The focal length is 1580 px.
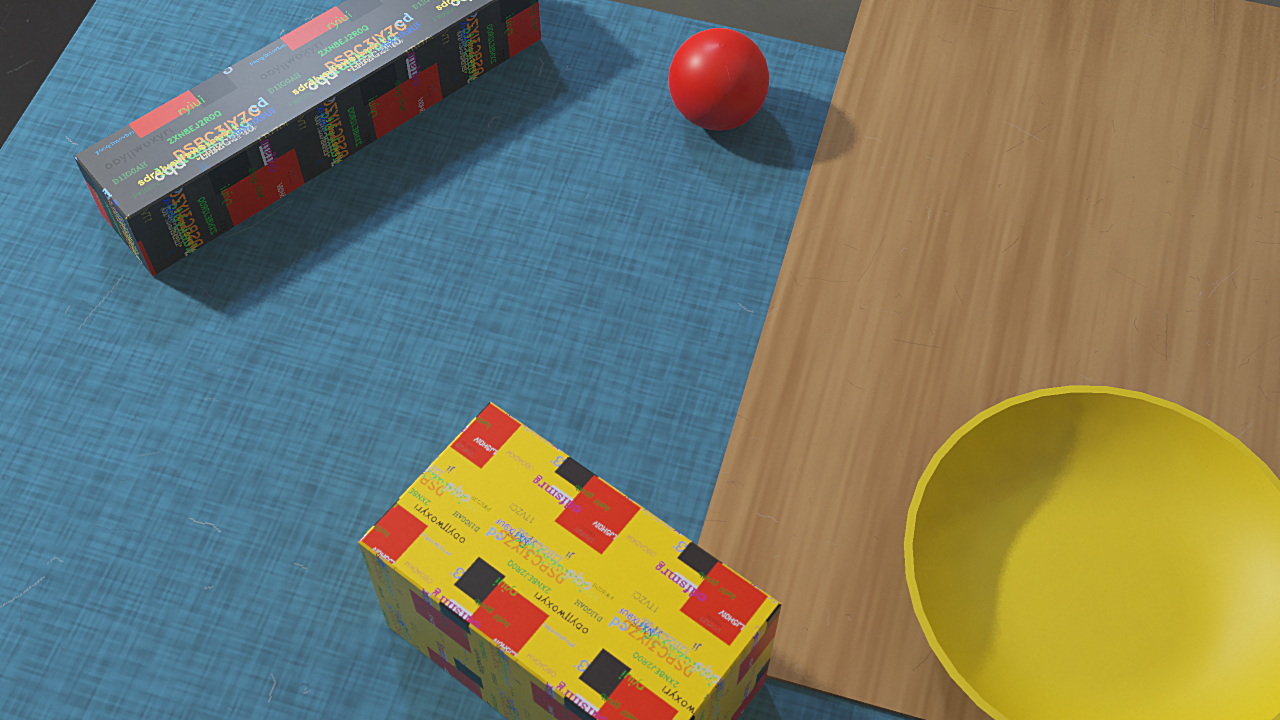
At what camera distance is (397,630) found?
1.851 feet

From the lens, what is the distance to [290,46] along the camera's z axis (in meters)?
0.660

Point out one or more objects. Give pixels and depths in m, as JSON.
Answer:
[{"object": "box", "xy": [563, 589], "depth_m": 0.499}]

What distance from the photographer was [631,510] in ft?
1.683

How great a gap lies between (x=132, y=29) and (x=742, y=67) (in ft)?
0.926

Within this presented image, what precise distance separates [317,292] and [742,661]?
0.253 meters

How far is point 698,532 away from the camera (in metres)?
0.590

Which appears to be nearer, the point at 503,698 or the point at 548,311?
the point at 503,698

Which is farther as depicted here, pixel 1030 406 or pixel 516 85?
pixel 516 85

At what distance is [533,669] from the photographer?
485 mm

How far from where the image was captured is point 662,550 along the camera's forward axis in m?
0.506

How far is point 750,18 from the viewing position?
1.194 m

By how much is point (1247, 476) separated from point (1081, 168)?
16.4 cm

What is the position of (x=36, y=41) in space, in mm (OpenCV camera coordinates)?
(-597, -315, 1562)

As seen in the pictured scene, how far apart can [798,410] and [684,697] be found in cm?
16.5

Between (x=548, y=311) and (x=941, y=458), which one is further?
(x=548, y=311)

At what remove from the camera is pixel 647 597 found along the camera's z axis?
0.497 metres

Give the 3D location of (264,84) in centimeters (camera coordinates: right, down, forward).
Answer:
(-15.5, -11.3, 64.9)
